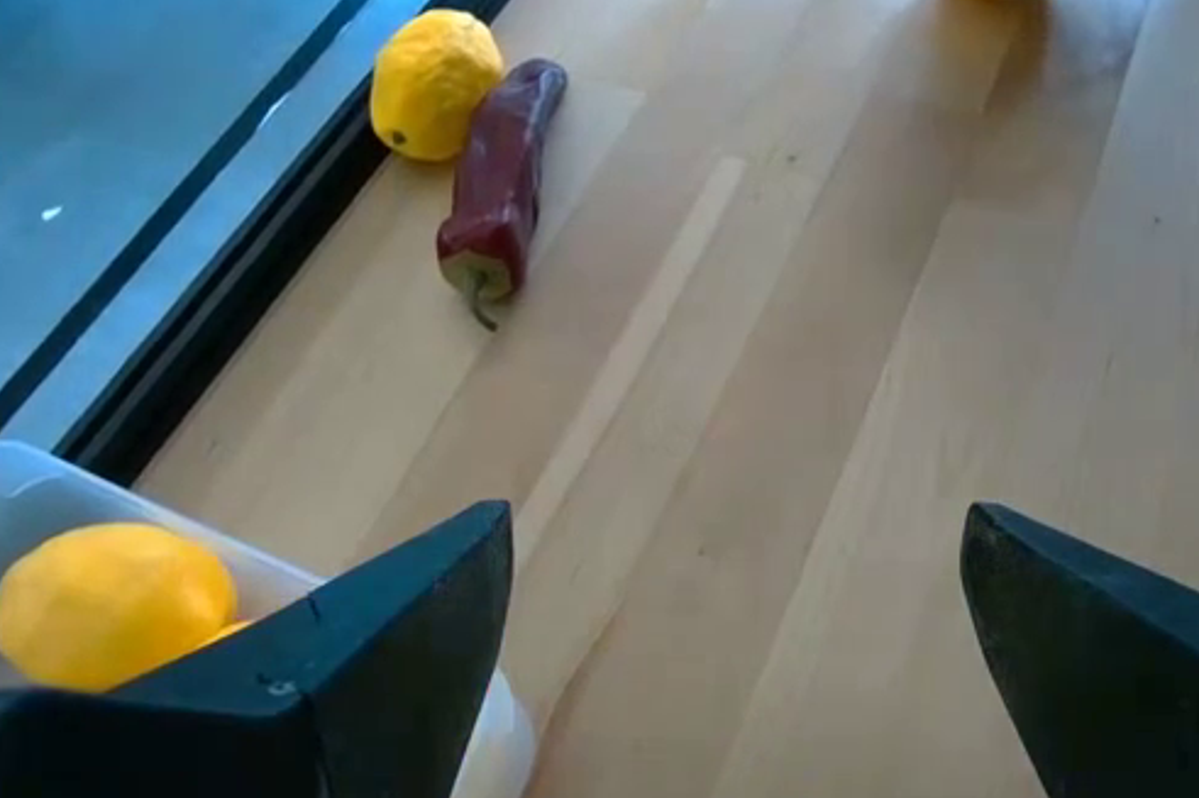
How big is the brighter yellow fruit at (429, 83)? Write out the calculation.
Physical size: about 6.2 cm
Edge pixels: (395, 146), (467, 16)
Apparent size = sqrt((467 - 395)^2 + (146 - 16)^2) = 149 px
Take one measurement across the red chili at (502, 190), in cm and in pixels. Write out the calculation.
Physical size: about 3.2 cm
Edge pixels: (454, 180), (538, 198)
Apparent size = sqrt((538 - 454)^2 + (198 - 180)^2) = 86 px
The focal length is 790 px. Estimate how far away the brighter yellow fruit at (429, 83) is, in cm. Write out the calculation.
Distance from the camera = focal length * physical size / apparent size = 790 * 6.2 / 149 = 32.9 cm
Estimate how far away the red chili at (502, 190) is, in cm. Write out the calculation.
Distance from the camera = focal length * physical size / apparent size = 790 * 3.2 / 86 = 29.4 cm
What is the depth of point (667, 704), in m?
0.23
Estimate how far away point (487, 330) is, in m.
0.30
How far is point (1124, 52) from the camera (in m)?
0.33
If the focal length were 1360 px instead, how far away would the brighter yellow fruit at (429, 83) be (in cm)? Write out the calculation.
Distance from the camera = focal length * physical size / apparent size = 1360 * 6.2 / 149 = 56.6 cm
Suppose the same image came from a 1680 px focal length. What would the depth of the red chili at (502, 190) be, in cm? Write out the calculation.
Distance from the camera = focal length * physical size / apparent size = 1680 * 3.2 / 86 = 62.5 cm
